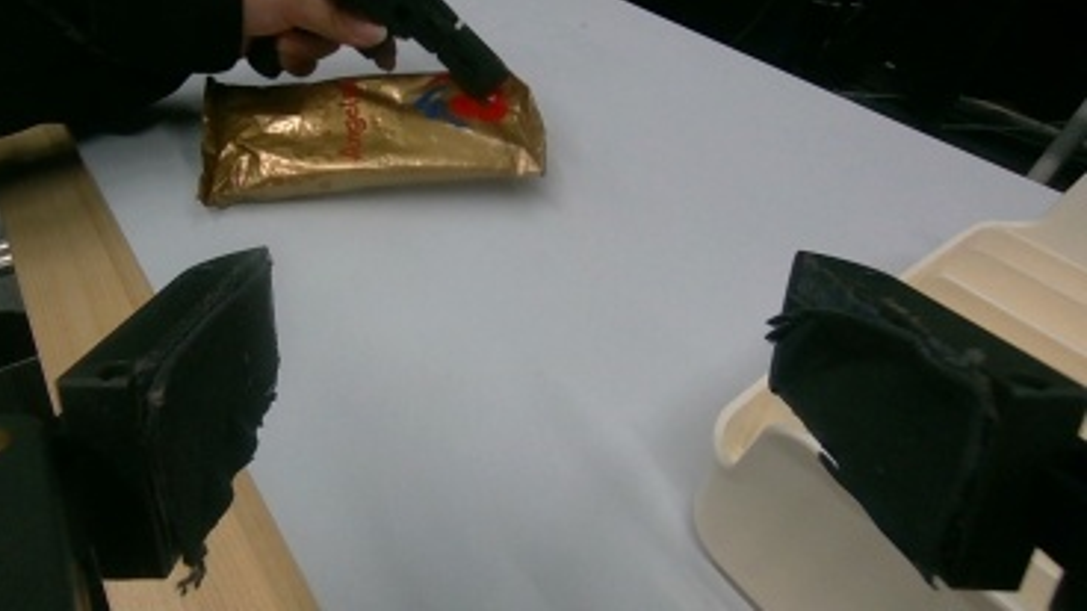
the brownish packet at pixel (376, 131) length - 7.6 inches
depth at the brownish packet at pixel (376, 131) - 14.2 inches
